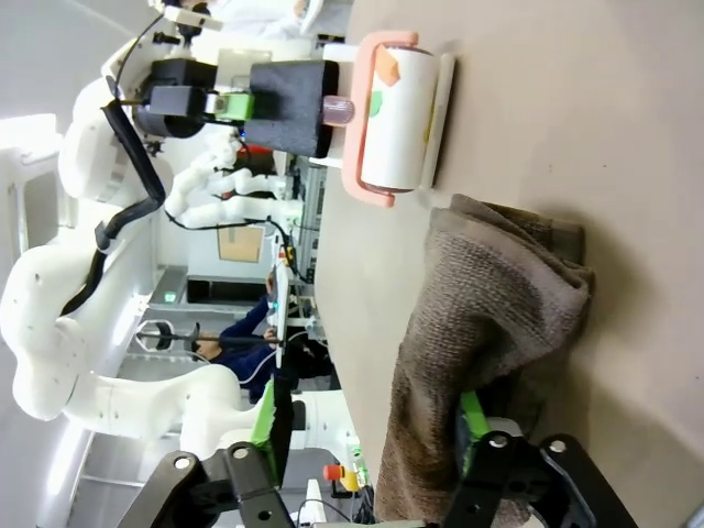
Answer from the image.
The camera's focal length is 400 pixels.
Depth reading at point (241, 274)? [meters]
~5.42 meters
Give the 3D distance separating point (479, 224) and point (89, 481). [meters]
~3.51 meters
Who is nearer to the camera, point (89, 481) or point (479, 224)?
Point (479, 224)
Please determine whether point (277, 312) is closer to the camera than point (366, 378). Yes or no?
No
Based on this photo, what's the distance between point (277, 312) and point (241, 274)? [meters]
~3.16 meters
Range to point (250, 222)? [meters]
~2.13 meters
